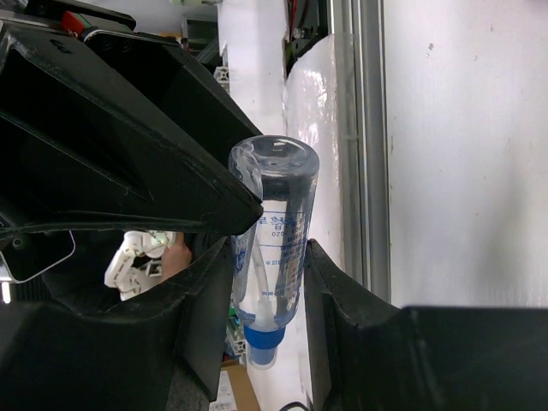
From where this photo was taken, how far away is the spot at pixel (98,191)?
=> 108 mm
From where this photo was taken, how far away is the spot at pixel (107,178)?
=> 105 mm
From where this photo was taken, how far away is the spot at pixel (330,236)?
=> 335 mm
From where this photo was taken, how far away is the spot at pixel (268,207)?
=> 110 mm
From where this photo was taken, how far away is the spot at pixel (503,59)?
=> 160 mm
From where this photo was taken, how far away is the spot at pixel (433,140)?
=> 206 mm
